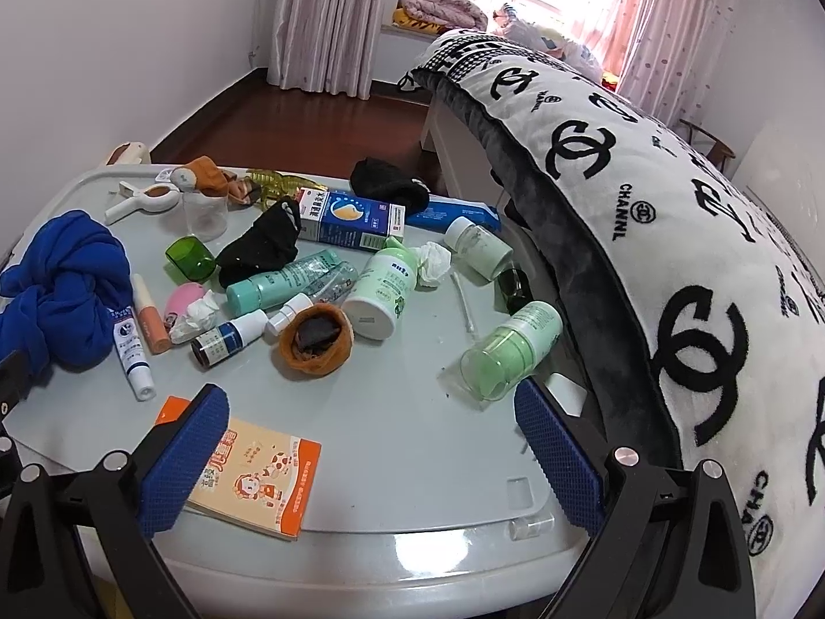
After mirroring the image left-to-right, would the white plastic lid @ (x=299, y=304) sit to the left or right of the white bottle @ (x=472, y=243)?
Answer: right
Suppose the camera faces due south. Is the white bottle @ (x=472, y=243) on the west or east side of the white plastic lid?
Answer: west
